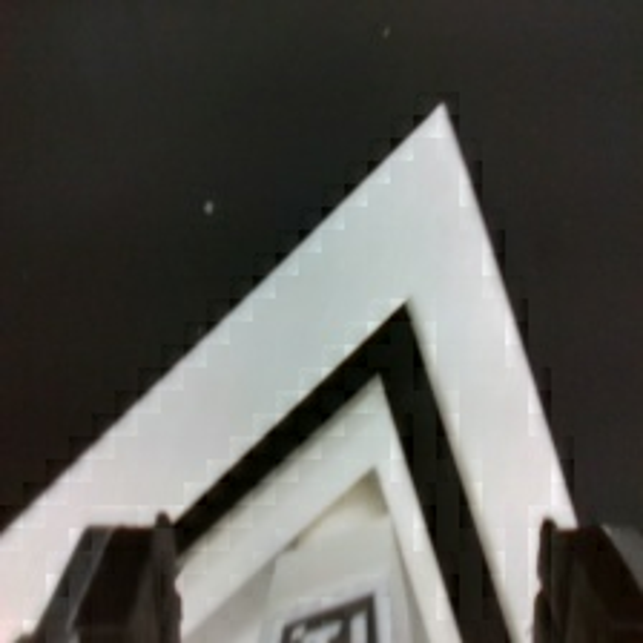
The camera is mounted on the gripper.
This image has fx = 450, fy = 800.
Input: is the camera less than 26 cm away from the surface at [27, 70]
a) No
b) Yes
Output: b
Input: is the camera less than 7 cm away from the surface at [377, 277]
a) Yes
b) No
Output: b
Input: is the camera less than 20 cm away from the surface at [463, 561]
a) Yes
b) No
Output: a
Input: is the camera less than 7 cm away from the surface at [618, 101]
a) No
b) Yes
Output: a
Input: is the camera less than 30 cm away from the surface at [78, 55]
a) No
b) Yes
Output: b
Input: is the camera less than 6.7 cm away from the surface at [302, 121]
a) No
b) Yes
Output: a
